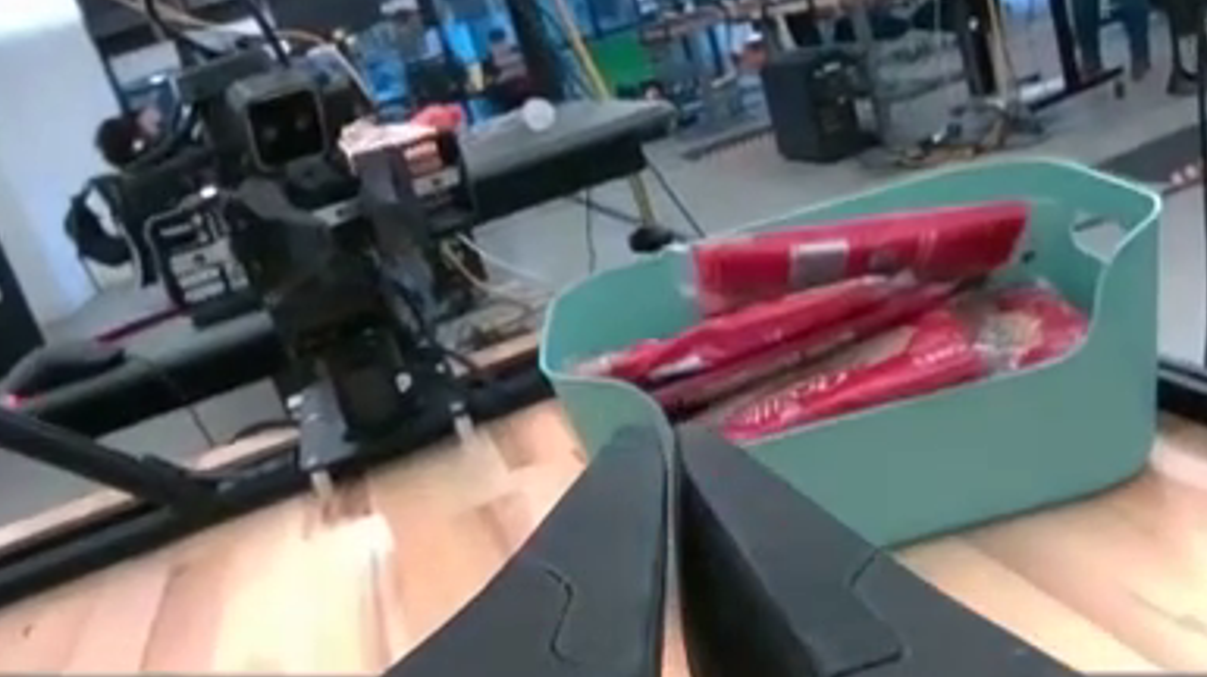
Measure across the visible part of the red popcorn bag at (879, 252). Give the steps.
Real size: about 15.7 cm
Endpoints: (697, 277), (1021, 234)
Apparent size = sqrt((1021 - 697)^2 + (277 - 234)^2) = 327 px
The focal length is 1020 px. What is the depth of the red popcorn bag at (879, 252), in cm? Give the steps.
Depth = focal length * real size / apparent size = 1020 * 15.7 / 327 = 49.0 cm
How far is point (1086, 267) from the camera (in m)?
0.49
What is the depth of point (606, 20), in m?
4.86
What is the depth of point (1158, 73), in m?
3.84
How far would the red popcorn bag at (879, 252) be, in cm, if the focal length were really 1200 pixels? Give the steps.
Depth = focal length * real size / apparent size = 1200 * 15.7 / 327 = 57.6 cm
